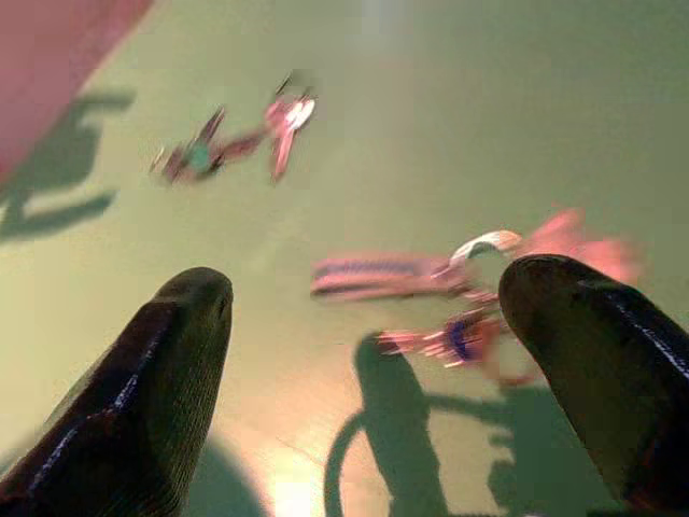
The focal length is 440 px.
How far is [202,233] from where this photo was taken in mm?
198

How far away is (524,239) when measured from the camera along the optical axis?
0.554 feet

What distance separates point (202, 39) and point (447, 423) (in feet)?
0.824

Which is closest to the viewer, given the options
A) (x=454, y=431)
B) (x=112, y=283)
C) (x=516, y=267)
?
(x=516, y=267)

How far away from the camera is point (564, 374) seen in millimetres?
83

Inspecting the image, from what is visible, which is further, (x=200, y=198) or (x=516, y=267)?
(x=200, y=198)

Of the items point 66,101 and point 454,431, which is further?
point 66,101

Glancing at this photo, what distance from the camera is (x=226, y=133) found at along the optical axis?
22.3cm

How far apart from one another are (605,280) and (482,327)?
3.18 inches

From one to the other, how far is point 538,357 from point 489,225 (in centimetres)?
9.1

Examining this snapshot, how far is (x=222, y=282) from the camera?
94mm

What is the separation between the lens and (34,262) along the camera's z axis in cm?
20.6

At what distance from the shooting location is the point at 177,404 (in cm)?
6.9

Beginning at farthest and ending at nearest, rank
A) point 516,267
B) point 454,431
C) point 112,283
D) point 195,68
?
point 195,68 > point 112,283 > point 454,431 > point 516,267

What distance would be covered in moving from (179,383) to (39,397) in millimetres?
146

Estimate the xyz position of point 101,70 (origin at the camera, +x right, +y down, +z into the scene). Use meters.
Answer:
(-0.147, -0.114, 0.265)

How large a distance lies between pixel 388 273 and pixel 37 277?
163 millimetres

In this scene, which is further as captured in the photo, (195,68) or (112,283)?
(195,68)

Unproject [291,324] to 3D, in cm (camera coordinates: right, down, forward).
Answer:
(-2.0, 2.7, 17.1)

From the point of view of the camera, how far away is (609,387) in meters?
0.071

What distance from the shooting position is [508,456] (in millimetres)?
138

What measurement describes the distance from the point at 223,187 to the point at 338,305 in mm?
84

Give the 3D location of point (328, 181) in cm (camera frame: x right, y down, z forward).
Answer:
(-0.6, -3.4, 19.9)
